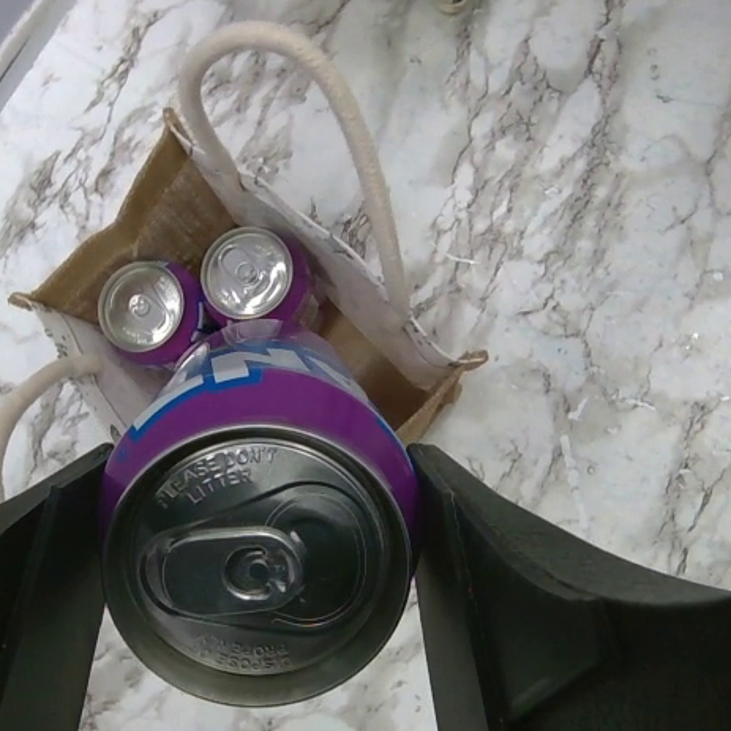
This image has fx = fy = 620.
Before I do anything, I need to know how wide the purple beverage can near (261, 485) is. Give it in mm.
about 65 mm
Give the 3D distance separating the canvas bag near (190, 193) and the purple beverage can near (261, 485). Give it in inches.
about 11.8 in
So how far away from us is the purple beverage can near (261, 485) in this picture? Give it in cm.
about 11.3 cm
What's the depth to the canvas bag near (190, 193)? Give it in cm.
about 37.5 cm
